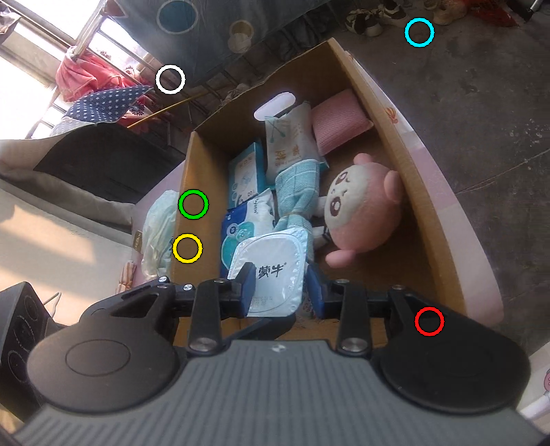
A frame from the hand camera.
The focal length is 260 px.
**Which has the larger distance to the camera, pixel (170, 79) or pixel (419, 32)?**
pixel (170, 79)

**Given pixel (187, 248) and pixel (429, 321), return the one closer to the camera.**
pixel (429, 321)

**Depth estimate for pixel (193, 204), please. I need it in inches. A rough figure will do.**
15

